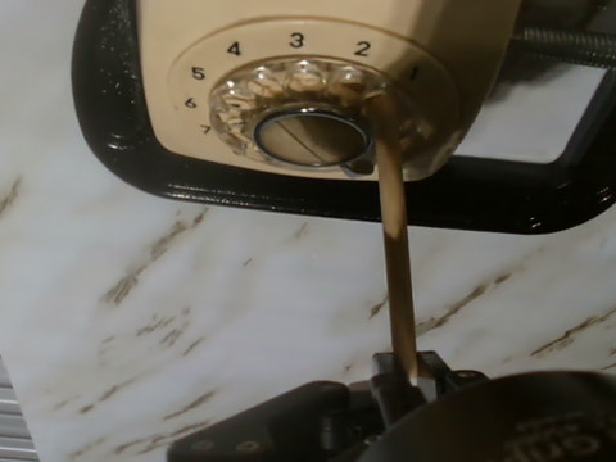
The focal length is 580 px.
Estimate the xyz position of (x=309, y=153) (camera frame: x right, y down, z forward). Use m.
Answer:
(0.001, -0.031, 0.228)

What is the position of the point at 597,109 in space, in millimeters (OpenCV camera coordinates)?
(147, -61, 296)

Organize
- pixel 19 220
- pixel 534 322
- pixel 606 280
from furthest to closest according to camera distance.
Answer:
pixel 534 322
pixel 606 280
pixel 19 220

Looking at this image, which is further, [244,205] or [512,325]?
[512,325]

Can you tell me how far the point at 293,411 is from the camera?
0.126 m

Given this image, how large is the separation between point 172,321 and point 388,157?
28.6cm

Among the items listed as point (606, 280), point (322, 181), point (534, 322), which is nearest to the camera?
point (322, 181)

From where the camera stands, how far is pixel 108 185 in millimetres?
343

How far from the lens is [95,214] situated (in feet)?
1.175

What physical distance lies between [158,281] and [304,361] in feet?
0.448

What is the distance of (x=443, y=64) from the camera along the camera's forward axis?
0.622ft

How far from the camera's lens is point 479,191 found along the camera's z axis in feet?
1.085

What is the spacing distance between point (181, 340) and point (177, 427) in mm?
134

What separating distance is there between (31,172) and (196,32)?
0.655ft

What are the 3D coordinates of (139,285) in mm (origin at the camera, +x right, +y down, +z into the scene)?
(-117, 38, 402)

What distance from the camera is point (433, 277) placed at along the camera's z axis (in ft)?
1.291

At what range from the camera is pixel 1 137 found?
1.053ft

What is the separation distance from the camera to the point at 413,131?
8.59 inches

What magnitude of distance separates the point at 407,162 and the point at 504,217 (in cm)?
13.3

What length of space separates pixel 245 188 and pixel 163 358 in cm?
19.7

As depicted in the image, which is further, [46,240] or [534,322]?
[534,322]

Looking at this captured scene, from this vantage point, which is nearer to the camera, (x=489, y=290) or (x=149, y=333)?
(x=489, y=290)

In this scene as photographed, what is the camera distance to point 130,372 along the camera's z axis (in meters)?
0.473
